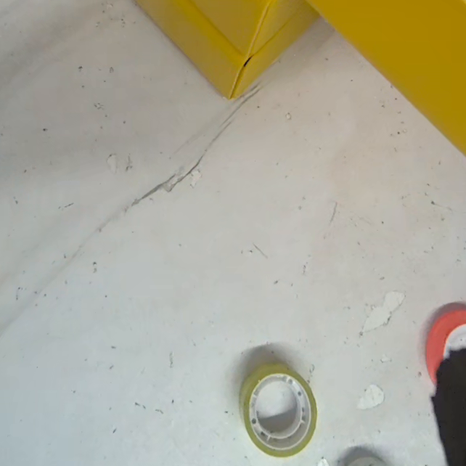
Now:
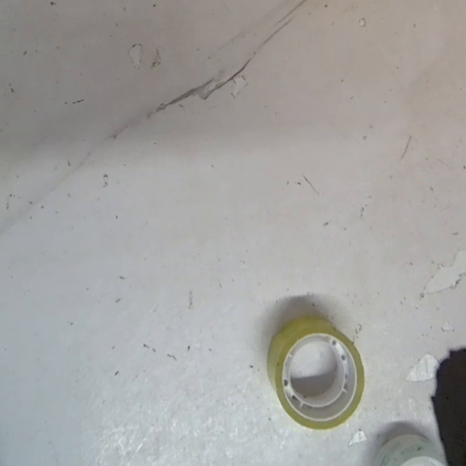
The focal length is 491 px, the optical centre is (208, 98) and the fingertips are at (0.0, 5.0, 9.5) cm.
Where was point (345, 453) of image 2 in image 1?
out of view
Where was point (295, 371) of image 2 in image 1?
[261, 411]
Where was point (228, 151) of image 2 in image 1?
[191, 231]
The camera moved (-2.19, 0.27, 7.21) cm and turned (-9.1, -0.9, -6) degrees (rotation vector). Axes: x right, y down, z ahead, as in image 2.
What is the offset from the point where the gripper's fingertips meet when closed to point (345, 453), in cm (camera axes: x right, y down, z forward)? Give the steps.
In image 1: out of view, so can't triangulate
Depth by eye ~ 23.9 cm
Right of the camera ~ 6.7 cm
Down from the camera ~ 16.2 cm
From the fingertips = (right, down, depth) - fingertips = (6.7, 16.2, 23.9) - (0.0, 5.0, 9.5) = (6.7, 11.2, 14.4) cm
Between the fingers? no
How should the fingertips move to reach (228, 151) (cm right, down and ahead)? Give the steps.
In image 1: (191, 231)
Lens distortion: small
Corrected for the turn = (191, 231) rotated by (9.1, 0.9, 6) degrees = (190, 148)
Shift in x = 190 - 228 = -38 px
Pixels from centre = 190 - 208 = -18 px
Depth = (focal length * move right - pixels from centre * move ahead) / shift = (491 * (-2.19) - (-18) * 7.21) / (-38) = (-1075.29 - (-129.78)) / (-38) = -945.51 / (-38) = 24.9 cm
Right of the camera ~ 1.0 cm
Down from the camera ~ 2.5 cm
From the fingertips = (right, down, depth) - fingertips = (1.0, 2.5, 24.9) - (0.0, 5.0, 9.5) = (1.0, -2.5, 15.4) cm
Between the fingers? no
